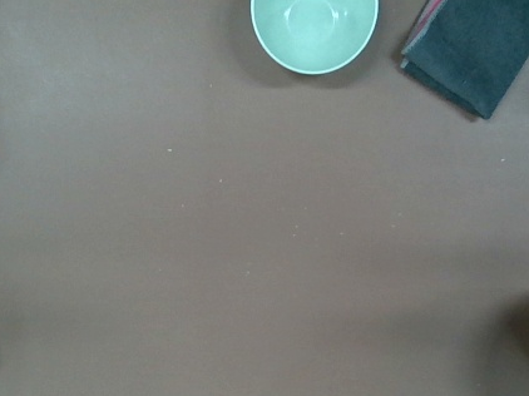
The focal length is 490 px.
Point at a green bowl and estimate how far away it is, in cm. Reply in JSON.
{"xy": [312, 5], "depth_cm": 49.2}
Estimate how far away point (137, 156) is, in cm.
54.3
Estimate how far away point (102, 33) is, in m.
0.512
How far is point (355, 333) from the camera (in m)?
0.591
